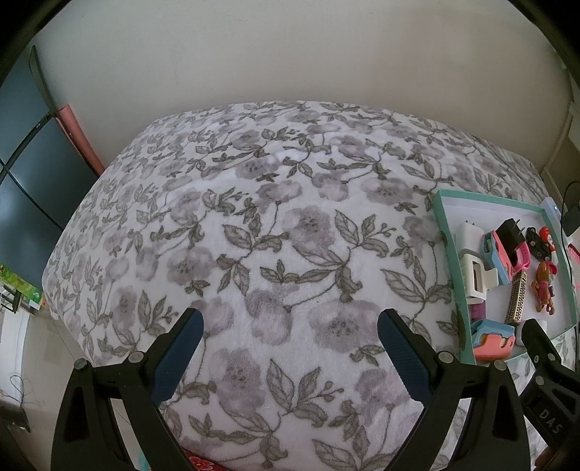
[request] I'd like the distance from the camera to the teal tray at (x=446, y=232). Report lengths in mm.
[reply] 222 mm or so.
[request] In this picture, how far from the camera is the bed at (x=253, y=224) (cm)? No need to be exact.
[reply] Depth: 29 cm.
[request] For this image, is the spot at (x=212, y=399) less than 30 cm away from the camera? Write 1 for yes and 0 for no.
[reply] 1
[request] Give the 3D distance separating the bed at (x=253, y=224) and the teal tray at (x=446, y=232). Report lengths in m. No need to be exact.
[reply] Roughly 0.25 m in a straight line.
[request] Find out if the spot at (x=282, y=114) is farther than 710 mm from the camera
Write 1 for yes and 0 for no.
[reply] 0
